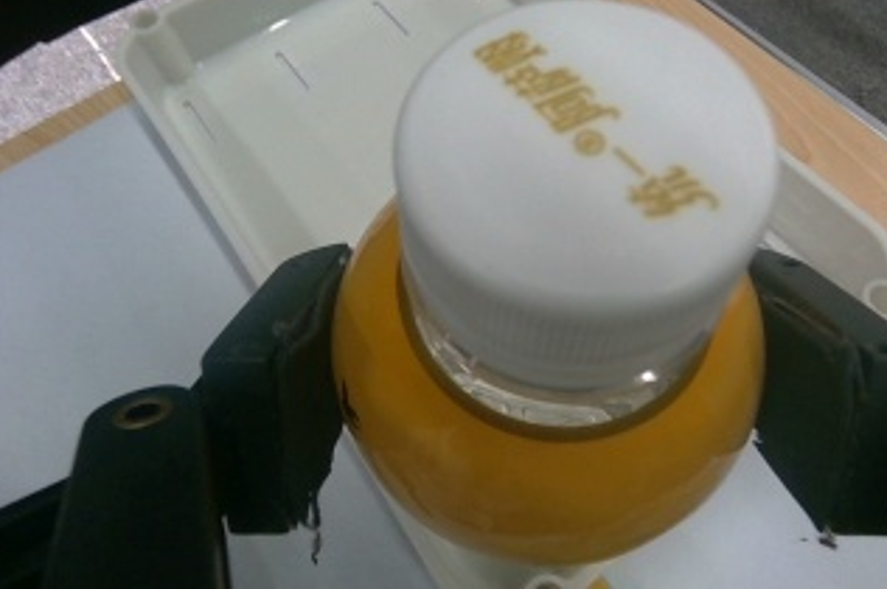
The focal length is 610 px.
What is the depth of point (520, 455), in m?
0.070
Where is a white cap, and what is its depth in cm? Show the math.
Pixel: (588, 161)
Opposite edges: (399, 194), (773, 194)
Apparent size = 773 - 399 = 374 px
True size ~ 3.2 cm
Distance = focal length * true size / apparent size = 610 * 3.2 / 374 = 5.2 cm
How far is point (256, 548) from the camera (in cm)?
22.8
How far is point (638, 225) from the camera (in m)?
0.051
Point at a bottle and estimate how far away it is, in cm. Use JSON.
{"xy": [548, 329], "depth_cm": 5.2}
